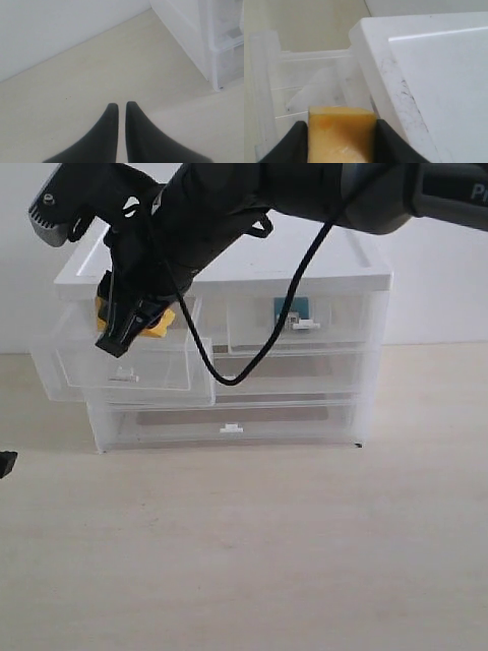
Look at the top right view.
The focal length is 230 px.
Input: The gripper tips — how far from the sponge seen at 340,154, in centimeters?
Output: 1.4 cm
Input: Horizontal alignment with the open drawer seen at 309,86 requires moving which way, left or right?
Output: left
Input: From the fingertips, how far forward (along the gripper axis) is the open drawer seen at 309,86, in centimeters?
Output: 25.6 cm
